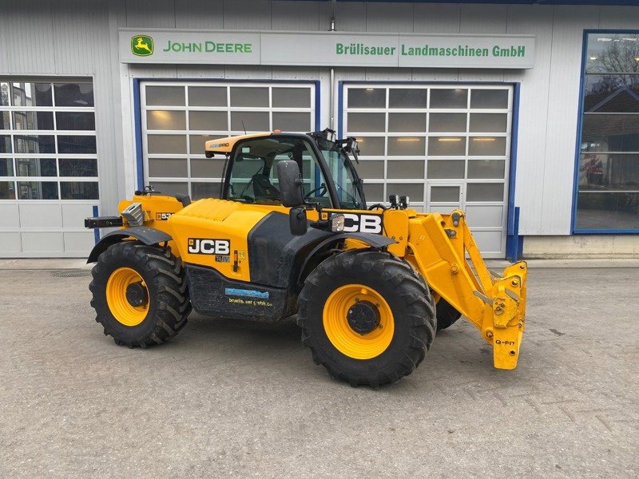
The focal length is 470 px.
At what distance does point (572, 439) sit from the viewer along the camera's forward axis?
3.13 meters

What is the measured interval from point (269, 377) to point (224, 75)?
757 centimetres

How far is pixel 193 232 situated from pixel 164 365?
1271 millimetres

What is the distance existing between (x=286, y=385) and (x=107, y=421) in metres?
1.37

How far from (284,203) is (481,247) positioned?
25.5ft

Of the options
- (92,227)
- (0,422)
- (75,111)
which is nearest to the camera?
(0,422)

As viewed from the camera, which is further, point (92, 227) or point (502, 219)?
point (502, 219)

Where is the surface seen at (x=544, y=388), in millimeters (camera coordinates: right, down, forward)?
(1857, 1230, 3904)

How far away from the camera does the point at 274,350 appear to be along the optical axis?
479cm

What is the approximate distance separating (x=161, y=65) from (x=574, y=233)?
9585mm

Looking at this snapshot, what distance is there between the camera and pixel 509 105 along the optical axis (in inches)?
404

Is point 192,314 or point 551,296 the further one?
point 551,296

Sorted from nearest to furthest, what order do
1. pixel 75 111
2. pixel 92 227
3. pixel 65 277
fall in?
pixel 92 227 < pixel 65 277 < pixel 75 111

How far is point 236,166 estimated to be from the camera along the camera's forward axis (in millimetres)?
4980

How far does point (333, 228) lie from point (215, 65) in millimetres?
7151

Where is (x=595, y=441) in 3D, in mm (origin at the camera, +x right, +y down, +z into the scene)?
(1821, 1331, 3119)

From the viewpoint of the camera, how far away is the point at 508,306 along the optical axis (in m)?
3.75

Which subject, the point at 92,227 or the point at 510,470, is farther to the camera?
the point at 92,227

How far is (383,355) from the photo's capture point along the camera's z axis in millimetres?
3760

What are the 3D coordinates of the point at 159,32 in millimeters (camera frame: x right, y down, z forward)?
(-3213, -4158, 9484)

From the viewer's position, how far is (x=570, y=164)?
1030 cm

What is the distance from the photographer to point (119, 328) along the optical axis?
4.86m

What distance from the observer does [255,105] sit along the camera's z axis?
10117 mm
